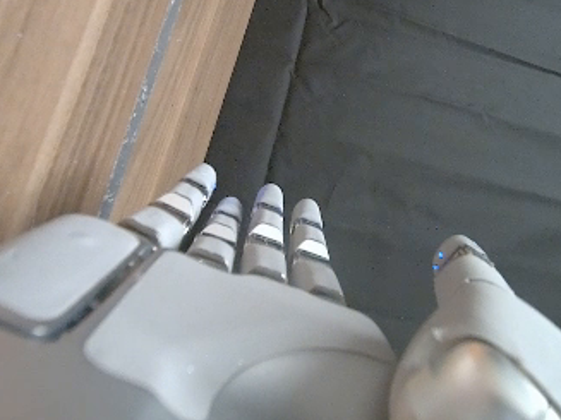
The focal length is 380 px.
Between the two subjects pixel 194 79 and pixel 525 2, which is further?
pixel 525 2

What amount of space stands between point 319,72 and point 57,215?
401mm

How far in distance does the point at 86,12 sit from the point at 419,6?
49.3 cm

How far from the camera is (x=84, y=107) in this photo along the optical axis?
0.608 ft

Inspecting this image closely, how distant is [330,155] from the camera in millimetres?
515

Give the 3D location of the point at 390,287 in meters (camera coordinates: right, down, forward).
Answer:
(0.151, 0.097, 0.520)

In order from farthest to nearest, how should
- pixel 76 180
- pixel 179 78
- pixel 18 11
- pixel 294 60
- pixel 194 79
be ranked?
pixel 294 60
pixel 194 79
pixel 179 78
pixel 76 180
pixel 18 11

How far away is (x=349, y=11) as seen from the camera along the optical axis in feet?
1.692

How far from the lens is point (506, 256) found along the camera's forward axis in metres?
0.528

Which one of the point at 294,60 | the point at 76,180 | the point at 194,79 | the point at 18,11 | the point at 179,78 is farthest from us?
the point at 294,60

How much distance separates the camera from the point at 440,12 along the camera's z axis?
1.711 feet

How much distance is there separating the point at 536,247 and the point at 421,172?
0.196 metres

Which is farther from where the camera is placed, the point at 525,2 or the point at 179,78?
the point at 525,2

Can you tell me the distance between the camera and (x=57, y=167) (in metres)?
0.179

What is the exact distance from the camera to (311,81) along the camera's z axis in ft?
1.685

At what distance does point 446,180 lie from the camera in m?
0.523

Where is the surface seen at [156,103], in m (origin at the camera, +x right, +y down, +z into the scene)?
(-0.088, -0.071, 0.275)

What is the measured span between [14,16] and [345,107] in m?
0.434

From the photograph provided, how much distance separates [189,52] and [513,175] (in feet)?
1.537

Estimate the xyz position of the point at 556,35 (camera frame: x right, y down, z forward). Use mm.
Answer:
(407, -238, 530)

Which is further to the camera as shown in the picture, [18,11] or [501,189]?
[501,189]

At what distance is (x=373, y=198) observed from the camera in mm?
518

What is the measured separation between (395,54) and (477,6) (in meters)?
0.141
